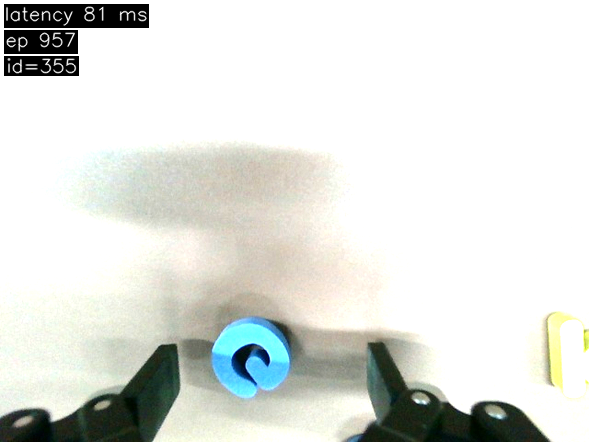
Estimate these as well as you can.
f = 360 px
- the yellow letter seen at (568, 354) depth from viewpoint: 0.14m
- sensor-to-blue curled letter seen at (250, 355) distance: 0.15m
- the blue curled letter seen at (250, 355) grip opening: 0.03m
